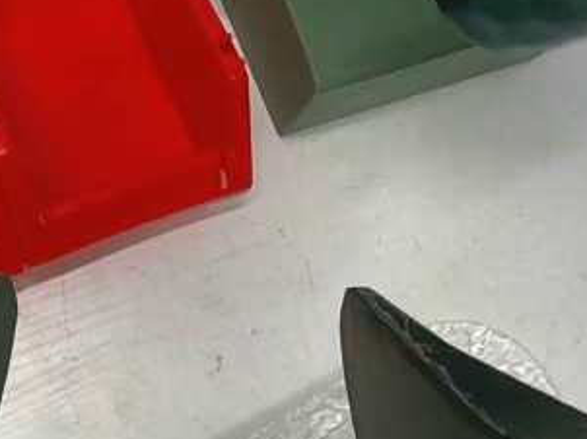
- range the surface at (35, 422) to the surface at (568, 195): 33 centimetres
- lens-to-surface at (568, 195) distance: 48 centimetres
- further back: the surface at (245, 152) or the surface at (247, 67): the surface at (247, 67)
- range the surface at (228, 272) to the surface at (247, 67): 12 centimetres
